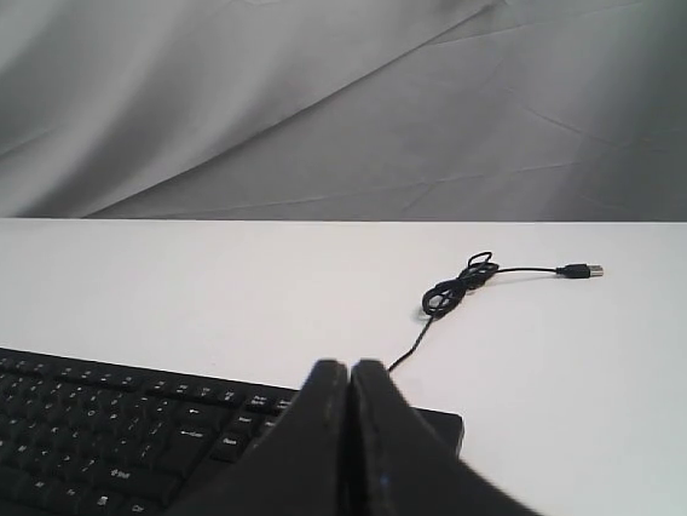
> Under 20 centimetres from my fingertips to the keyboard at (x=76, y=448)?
no
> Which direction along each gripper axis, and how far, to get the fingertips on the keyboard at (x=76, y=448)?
left: 16.4 centimetres, down: 16.5 centimetres, forward: 21.5 centimetres
